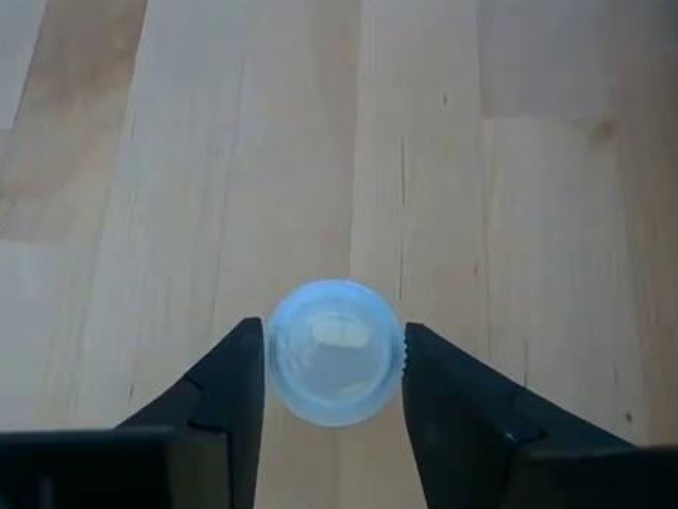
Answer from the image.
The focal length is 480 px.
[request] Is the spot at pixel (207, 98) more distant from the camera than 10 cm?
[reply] yes
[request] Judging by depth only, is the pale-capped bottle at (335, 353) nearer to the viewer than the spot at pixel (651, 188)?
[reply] yes
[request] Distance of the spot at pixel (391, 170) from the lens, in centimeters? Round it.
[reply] ~18 cm
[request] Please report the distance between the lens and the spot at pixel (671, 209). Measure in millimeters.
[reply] ~176 mm
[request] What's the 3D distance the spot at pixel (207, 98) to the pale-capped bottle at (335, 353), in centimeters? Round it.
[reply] ~13 cm
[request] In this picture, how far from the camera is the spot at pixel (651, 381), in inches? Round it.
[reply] ~6 in
